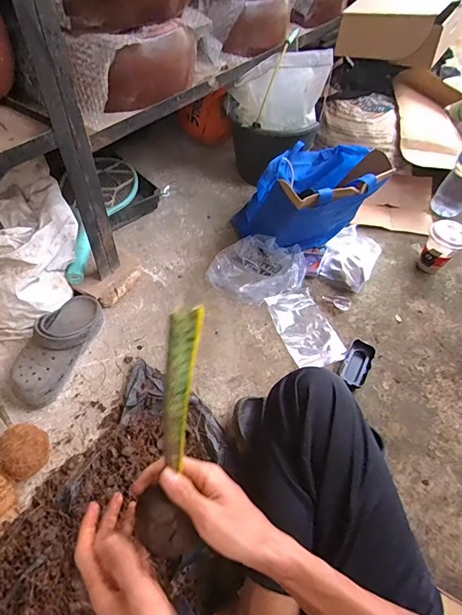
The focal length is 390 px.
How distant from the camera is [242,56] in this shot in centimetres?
94.8

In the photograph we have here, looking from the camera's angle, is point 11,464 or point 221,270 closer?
point 11,464

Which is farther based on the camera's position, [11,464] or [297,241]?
[297,241]

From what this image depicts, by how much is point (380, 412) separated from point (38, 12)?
83.5cm

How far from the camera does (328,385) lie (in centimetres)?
55.2

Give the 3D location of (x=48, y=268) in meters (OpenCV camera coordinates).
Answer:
(-0.375, -0.079, 0.798)

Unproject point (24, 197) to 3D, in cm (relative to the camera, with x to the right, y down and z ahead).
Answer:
(-42.9, -22.9, 81.0)

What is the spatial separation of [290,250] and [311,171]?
21.0cm

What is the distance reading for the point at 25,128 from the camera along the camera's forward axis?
613 millimetres

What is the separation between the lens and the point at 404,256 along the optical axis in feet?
3.35

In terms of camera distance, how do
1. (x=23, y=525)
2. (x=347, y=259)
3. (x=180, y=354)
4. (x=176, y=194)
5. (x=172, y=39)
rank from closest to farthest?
(x=180, y=354), (x=23, y=525), (x=172, y=39), (x=347, y=259), (x=176, y=194)

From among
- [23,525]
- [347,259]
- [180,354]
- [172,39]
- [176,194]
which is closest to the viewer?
[180,354]

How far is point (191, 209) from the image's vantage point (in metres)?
1.11

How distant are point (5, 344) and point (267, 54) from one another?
0.90m

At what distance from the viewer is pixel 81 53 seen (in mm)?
647

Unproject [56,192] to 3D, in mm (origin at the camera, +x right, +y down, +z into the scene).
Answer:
(-355, -235, 791)

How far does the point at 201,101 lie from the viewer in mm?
1167

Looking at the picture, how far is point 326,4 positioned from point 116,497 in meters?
1.40

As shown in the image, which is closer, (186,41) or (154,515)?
(154,515)

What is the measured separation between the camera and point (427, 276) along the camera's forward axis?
997 millimetres

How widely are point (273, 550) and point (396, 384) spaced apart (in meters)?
0.56

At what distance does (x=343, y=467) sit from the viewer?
50.4cm

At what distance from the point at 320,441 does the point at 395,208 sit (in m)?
0.87
